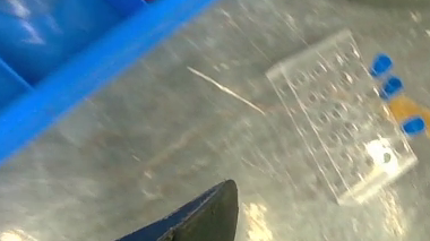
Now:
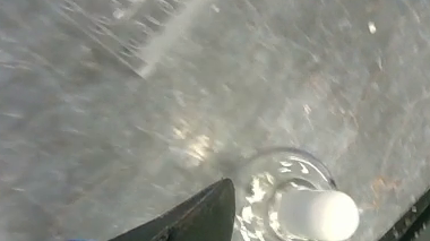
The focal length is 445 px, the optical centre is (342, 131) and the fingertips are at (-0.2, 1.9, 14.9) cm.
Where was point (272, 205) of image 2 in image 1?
out of view
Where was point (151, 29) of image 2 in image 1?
[356, 176]
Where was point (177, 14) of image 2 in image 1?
[375, 170]
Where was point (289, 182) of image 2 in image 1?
out of view
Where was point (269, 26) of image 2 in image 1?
[423, 190]
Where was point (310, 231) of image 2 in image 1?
out of view
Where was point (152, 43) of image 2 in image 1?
[353, 184]
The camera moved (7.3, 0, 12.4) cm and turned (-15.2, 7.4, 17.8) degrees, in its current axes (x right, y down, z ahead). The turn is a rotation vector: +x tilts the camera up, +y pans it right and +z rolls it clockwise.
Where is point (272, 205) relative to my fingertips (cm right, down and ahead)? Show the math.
Match in image 1: out of view, so can't triangulate
Depth by eye: about 25.1 cm
Right of the camera = (x - centre x) * depth / focal length = (272 - 342) * 25.1 / 445 = -3.9 cm
Down from the camera = (y - centre y) * depth / focal length = (205 - 131) * 25.1 / 445 = 4.2 cm
From the fingertips = (right, down, depth) - fingertips = (-3.9, 4.2, 25.1) - (-0.2, 1.9, 14.9) = (-3.7, 2.3, 10.2) cm
Between the fingers? no
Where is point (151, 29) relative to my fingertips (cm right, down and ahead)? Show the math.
Match in image 1: (356, 176)
Lens distortion: small
Corrected for the turn = (356, 176) rotated by (15.2, -7.4, -17.8) degrees = (294, 61)
Disparity in x = 294 - 151 = 143 px
Pixels from centre = 294 - 342 = -48 px
Depth = (focal length * move right - pixels from centre * move ahead) / disparity = (445 * 7.3 - (-48) * 12.4) / 143 = (3248.5 - (-595.2)) / 143 = 3843.7 / 143 = 26.9 cm
Right of the camera: about -11.7 cm
Down from the camera: about -6.2 cm
From the fingertips = (right, down, depth) - fingertips = (-11.7, -6.2, 26.9) - (-0.2, 1.9, 14.9) = (-11.5, -8.1, 12.0) cm
Between the fingers? no
